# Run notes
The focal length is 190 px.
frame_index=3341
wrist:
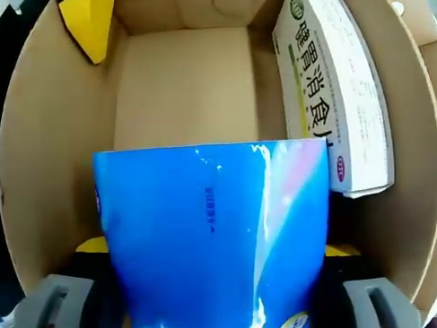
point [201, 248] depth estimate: 0.061 m
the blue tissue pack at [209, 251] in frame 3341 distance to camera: 0.061 m
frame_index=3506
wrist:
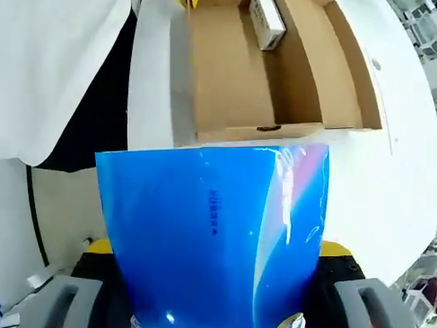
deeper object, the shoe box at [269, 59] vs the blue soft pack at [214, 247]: the shoe box
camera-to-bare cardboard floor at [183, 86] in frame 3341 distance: 0.118 m
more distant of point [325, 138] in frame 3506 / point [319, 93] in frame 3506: point [325, 138] in frame 3506
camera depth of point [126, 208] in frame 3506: 0.063 m
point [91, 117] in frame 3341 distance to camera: 0.089 m
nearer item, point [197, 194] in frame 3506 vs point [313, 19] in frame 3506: point [197, 194] in frame 3506
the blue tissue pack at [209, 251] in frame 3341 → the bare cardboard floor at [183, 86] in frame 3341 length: 0.102 m
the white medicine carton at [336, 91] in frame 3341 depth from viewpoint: 0.058 m
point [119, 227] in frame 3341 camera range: 0.062 m
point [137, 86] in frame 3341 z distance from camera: 0.117 m
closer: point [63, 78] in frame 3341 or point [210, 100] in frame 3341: point [63, 78] in frame 3341
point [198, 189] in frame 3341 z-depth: 0.061 m
